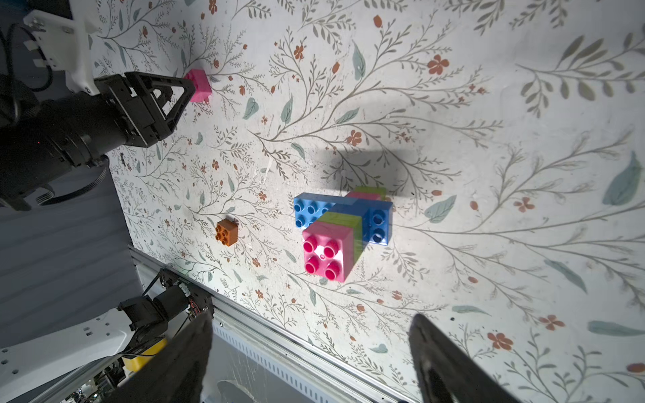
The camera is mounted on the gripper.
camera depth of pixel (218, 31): 29 cm
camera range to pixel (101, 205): 63 cm
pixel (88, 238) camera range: 62 cm
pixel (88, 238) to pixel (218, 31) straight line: 67 cm
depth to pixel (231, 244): 39 cm
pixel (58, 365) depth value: 34 cm
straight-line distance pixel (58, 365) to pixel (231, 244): 29 cm
